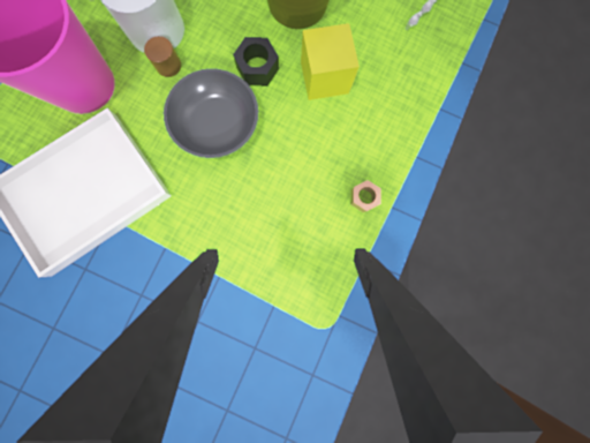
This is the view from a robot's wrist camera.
* **depth to the nut at (252,52):** 28.9 cm
* **the block at (328,61) to the cylinder at (163,57) straight line:** 15.6 cm
* **the bowl at (210,113) camera depth:** 28.5 cm
